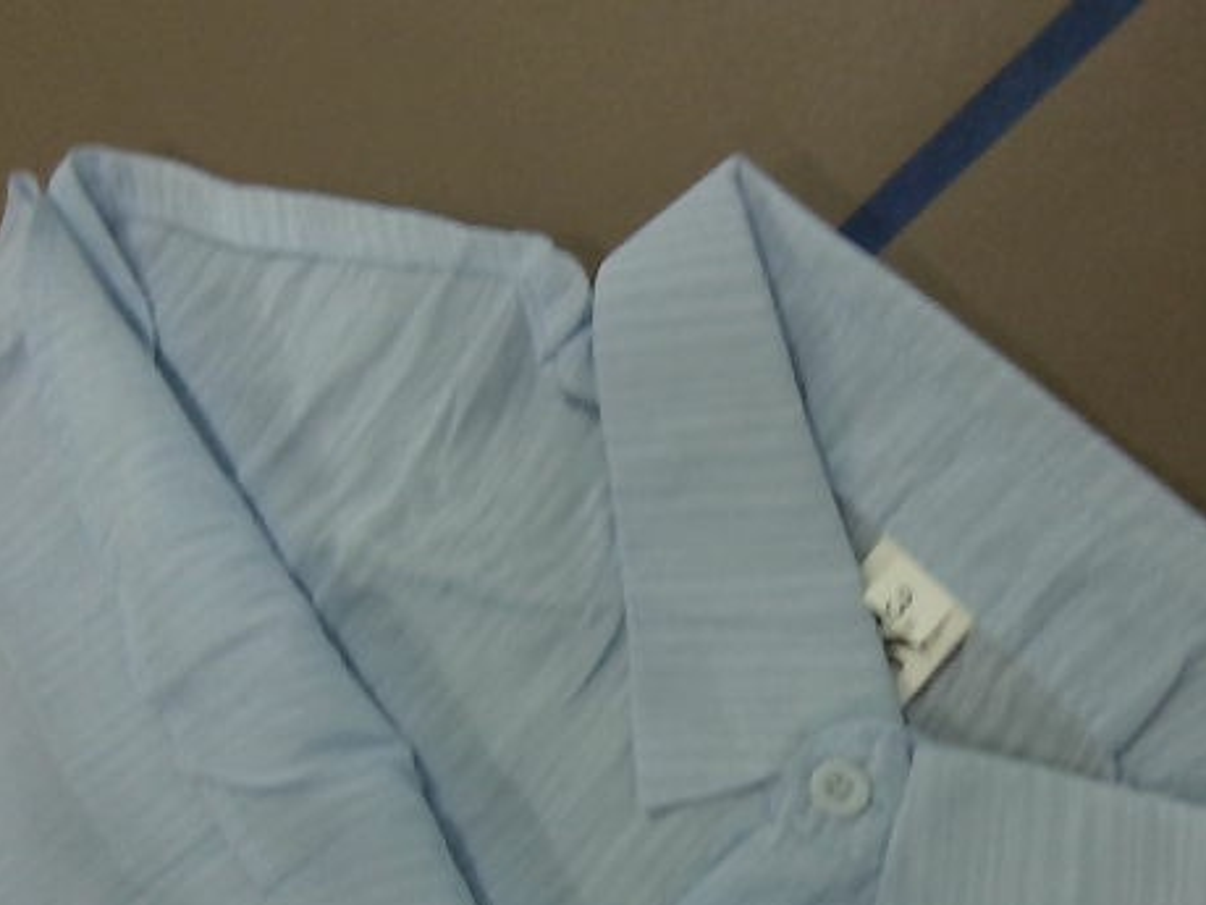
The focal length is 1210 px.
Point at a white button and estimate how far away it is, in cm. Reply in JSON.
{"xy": [840, 785], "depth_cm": 24.8}
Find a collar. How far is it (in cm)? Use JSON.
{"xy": [751, 636], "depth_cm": 25.4}
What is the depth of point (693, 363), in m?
0.252
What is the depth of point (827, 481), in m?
0.247
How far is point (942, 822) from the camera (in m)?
0.240
